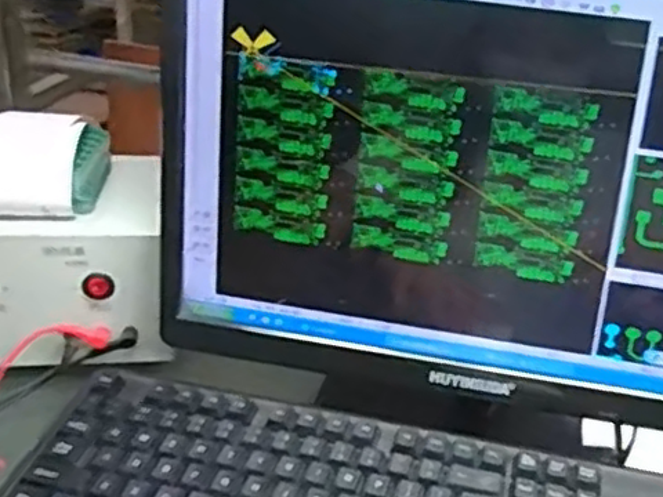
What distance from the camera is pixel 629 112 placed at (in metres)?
0.450

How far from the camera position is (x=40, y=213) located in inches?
23.55

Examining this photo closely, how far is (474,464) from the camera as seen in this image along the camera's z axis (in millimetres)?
508

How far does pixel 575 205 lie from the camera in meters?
0.476

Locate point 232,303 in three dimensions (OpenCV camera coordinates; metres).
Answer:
(-0.065, 0.037, 0.563)

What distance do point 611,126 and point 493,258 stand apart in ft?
0.361

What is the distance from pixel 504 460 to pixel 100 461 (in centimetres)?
24.9

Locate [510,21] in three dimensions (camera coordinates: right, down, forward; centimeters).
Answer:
(21.4, -27.2, 93.0)

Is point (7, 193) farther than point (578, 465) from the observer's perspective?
Yes

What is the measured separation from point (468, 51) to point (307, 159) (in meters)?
0.505

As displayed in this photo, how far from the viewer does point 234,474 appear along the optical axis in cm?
50.5

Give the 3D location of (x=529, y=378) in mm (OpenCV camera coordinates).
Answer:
(132, 86, 520)

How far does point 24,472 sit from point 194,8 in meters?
0.301

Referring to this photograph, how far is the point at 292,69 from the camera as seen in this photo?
496 millimetres

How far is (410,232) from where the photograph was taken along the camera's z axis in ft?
1.678

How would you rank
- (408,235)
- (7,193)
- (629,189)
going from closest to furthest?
(629,189), (408,235), (7,193)

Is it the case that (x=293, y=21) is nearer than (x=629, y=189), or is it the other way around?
(x=629, y=189)

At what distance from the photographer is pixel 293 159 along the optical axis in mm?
517

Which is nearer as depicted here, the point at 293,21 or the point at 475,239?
the point at 475,239

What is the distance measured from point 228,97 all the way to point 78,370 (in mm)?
239

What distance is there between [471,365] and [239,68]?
242 mm

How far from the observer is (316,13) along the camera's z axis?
0.870 meters

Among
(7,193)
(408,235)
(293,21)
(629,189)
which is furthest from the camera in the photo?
(293,21)
